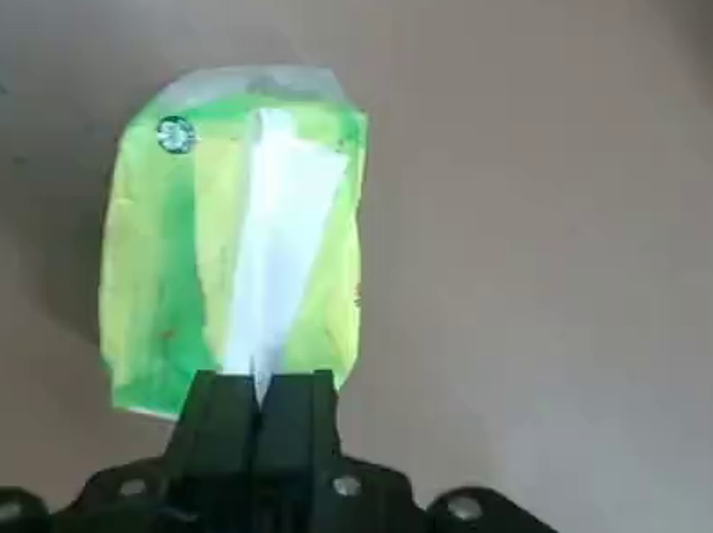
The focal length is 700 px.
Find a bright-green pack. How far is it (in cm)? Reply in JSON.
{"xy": [187, 258], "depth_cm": 27.5}
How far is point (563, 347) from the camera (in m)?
0.39
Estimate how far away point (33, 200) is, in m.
0.30
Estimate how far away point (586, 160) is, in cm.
36.5
